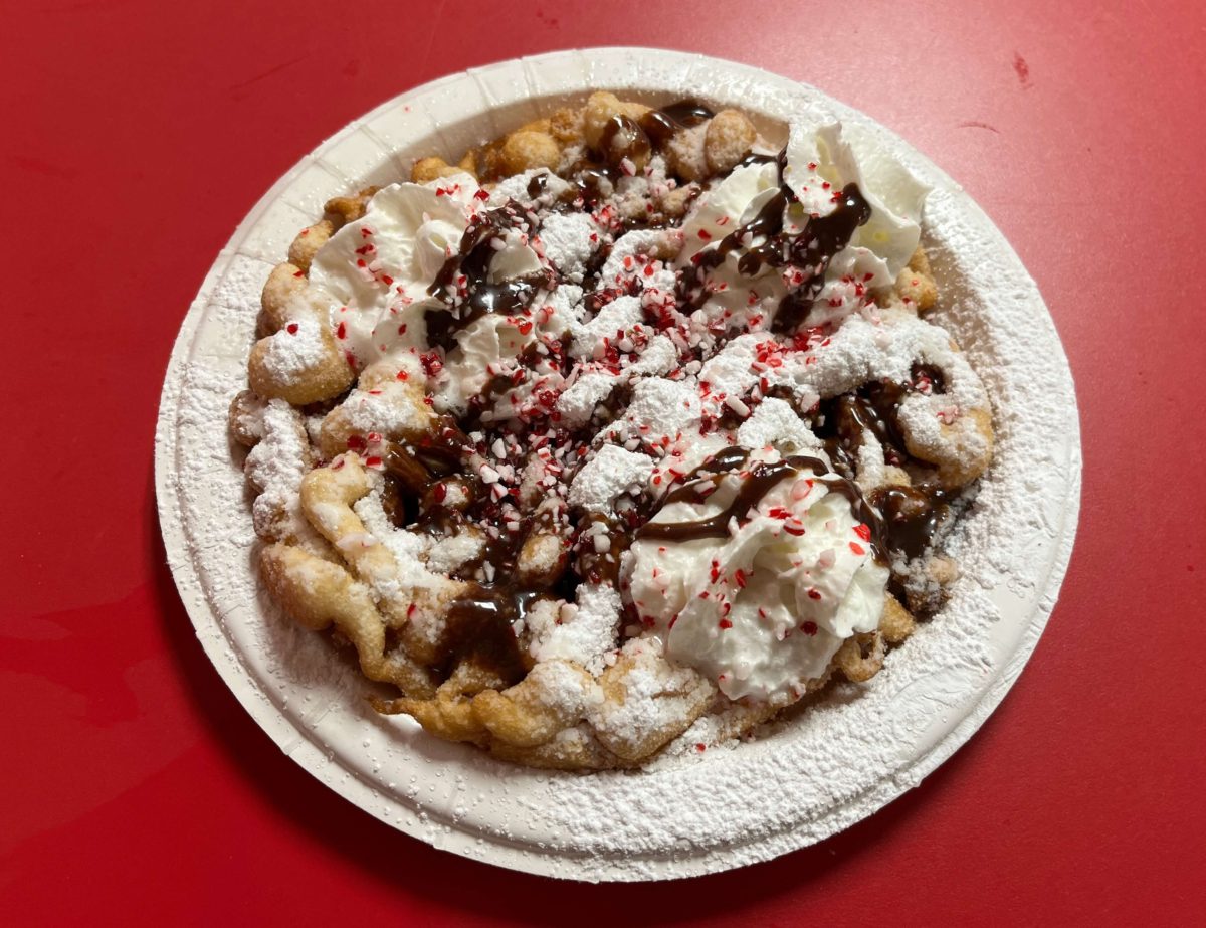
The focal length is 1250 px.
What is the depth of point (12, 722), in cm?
32.4
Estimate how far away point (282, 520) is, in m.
0.301
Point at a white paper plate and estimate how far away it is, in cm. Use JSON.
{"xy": [683, 787], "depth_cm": 28.9}
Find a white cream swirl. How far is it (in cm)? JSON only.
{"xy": [761, 585], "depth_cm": 29.0}
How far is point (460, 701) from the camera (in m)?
0.290
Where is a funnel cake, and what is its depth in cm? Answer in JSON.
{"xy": [610, 431], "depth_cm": 31.0}
